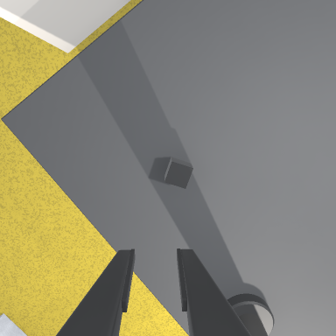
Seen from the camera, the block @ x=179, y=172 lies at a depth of 34.4 cm.
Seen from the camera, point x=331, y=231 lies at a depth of 40.4 cm.
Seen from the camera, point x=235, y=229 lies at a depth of 40.0 cm.
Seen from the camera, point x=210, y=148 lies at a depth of 36.8 cm.
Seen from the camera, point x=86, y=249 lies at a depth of 132.4 cm.
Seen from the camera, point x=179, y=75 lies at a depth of 34.3 cm.
